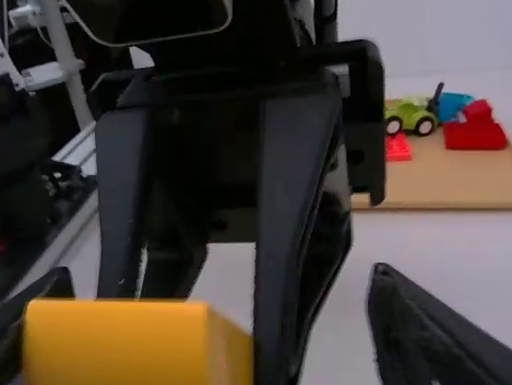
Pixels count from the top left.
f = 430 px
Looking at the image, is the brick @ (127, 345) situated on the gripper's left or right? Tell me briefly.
Relative to the end effector, the brick @ (127, 345) falls on the left.
